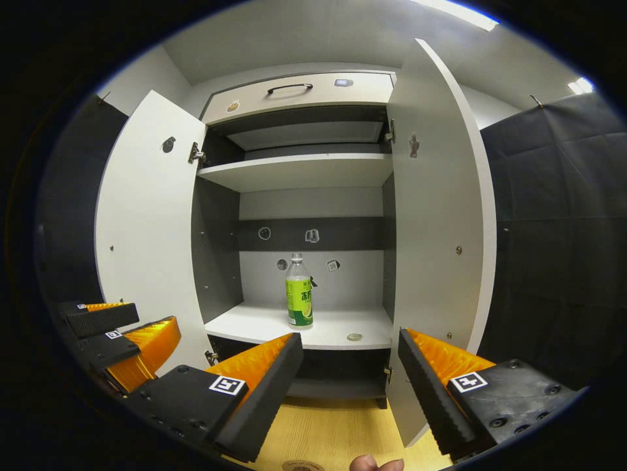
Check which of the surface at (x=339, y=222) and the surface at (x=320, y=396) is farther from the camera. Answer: the surface at (x=339, y=222)
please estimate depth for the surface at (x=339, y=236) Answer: 0.686m
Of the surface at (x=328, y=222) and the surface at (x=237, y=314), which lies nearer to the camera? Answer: the surface at (x=237, y=314)
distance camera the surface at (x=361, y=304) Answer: 0.680m
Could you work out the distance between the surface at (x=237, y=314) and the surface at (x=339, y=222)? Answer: 0.474m
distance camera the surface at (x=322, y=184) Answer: 0.616m
